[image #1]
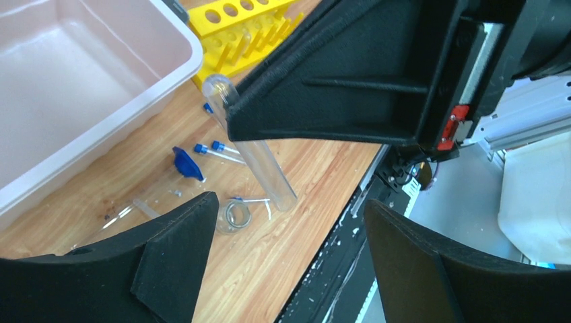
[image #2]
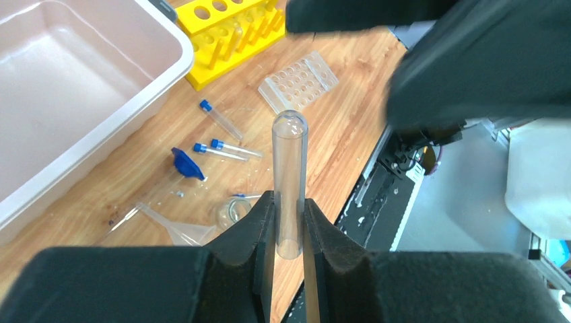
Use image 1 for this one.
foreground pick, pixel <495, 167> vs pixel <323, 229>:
Pixel <323, 229>.
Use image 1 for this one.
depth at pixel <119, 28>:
36.0 cm.
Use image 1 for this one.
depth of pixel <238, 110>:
11.1 cm.
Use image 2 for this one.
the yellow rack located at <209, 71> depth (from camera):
45.4 cm.
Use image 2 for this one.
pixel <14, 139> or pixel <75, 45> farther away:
Pixel <75, 45>.
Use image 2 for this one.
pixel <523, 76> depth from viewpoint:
6.6 cm.
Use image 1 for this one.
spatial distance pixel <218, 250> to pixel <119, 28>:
31.6 cm.
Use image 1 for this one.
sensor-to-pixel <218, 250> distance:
40.7 cm.
